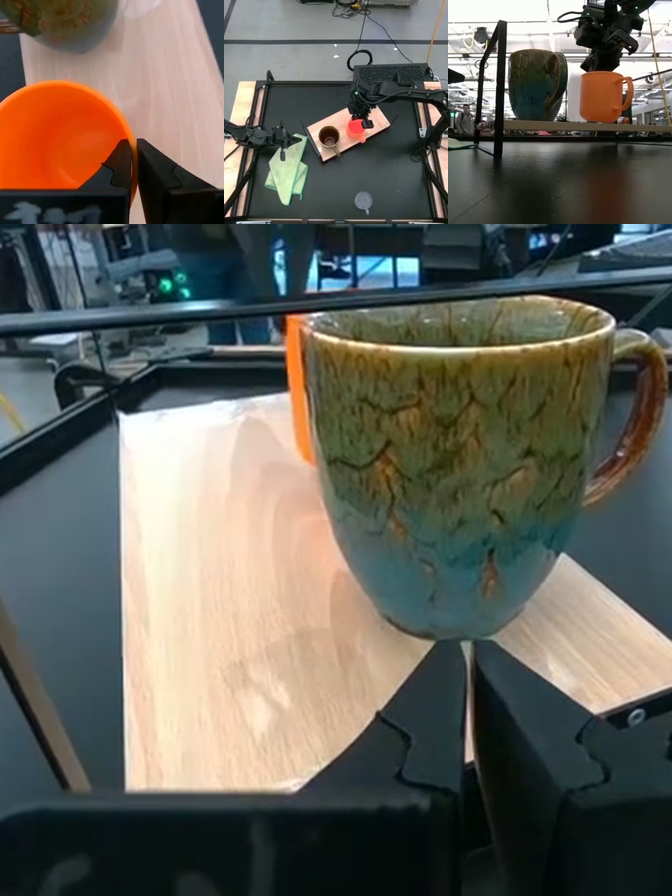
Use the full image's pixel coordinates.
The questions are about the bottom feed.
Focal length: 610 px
Tell me the distance from the viewpoint to pixel (0, 753). [centimeters]

From the viewpoint of this photo, pixel (0, 753) is 28.1 centimeters away.

How far does the camera sit from pixel (409, 732)? [centimeters]

Pixel (409, 732) is at a depth of 6.9 centimeters.

Now find how far the brown mug seen at (461, 446) is from pixel (644, 547). [centimeters]

Going straight from pixel (644, 547) to the brown mug seen at (461, 446) covers 26.0 centimeters.

What's the distance from my viewpoint to the brown mug seen at (461, 446)? [centimeters]

From the viewpoint of this photo, the brown mug seen at (461, 446) is 17.1 centimeters away.

